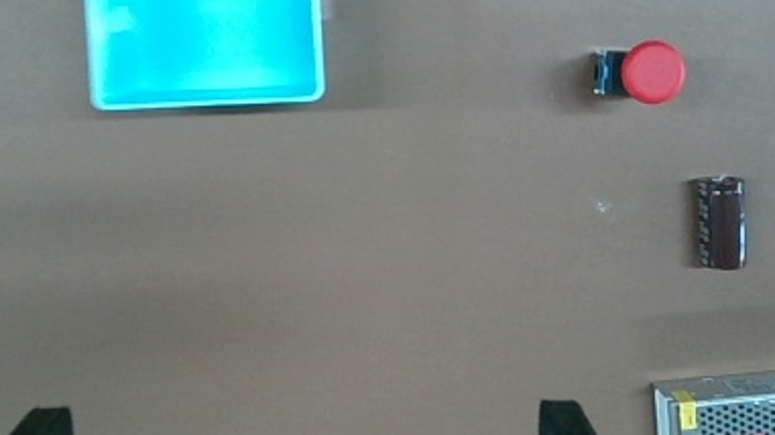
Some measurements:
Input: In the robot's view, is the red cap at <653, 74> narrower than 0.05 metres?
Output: Yes.
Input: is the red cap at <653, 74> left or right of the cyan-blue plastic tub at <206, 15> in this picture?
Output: Right.
